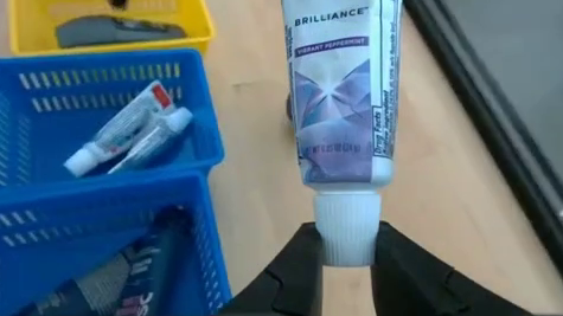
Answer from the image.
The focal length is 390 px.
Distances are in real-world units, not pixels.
The spot at x=42, y=212 and the spot at x=179, y=223 sit about 0.085 m from each other.
Judging by eye, the spot at x=120, y=199 is 0.266 m from the camera.
The spot at x=234, y=21 appears at a camera distance of 0.437 m.
The z-distance from the camera to the spot at x=209, y=221 is 0.253 m.
